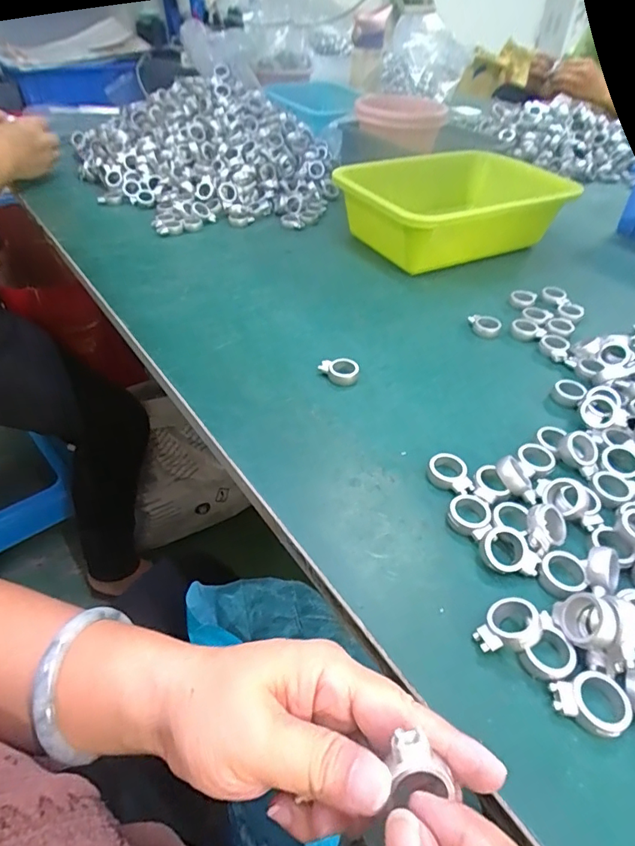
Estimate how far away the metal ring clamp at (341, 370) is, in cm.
40.7
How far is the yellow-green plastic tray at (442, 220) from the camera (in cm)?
61.8
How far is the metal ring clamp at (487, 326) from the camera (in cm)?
47.4
